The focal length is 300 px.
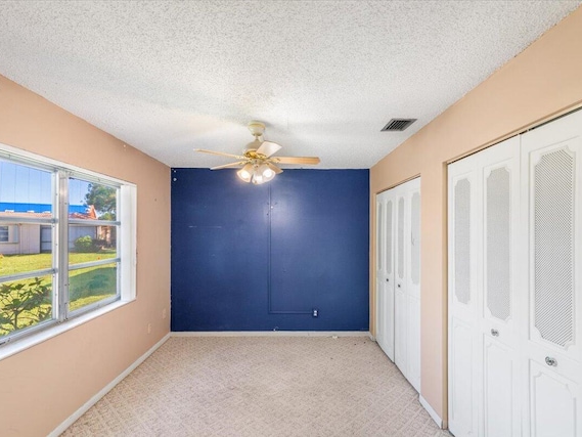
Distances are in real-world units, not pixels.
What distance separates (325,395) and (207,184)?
3.37 metres

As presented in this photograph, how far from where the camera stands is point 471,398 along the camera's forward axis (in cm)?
214

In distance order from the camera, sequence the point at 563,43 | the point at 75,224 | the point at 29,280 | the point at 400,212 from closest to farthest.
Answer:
the point at 563,43 < the point at 29,280 < the point at 75,224 < the point at 400,212

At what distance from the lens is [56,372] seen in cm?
241

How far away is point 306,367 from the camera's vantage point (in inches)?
142

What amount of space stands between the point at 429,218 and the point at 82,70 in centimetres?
280

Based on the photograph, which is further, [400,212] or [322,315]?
[322,315]

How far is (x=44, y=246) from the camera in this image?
252 centimetres

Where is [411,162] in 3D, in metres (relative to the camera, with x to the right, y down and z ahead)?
(1.26, -0.59, 3.12)

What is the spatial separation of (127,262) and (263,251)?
6.22ft

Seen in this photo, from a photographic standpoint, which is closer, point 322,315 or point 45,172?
point 45,172

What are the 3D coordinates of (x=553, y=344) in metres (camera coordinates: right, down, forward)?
(1.30, 0.62, 1.46)

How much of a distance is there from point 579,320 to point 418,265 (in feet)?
5.68

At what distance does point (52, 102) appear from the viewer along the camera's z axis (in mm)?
2343

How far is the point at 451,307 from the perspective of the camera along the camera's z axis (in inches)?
94.6

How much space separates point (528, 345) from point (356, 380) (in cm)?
207

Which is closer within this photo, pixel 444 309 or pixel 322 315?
pixel 444 309

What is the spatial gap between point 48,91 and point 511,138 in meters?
3.05

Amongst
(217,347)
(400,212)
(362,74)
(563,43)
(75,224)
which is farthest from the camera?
(217,347)

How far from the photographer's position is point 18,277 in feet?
7.37

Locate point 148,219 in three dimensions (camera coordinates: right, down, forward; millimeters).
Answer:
(-1876, 13, 4059)

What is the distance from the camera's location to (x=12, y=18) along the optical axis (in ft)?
4.61

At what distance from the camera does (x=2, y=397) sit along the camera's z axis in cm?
195
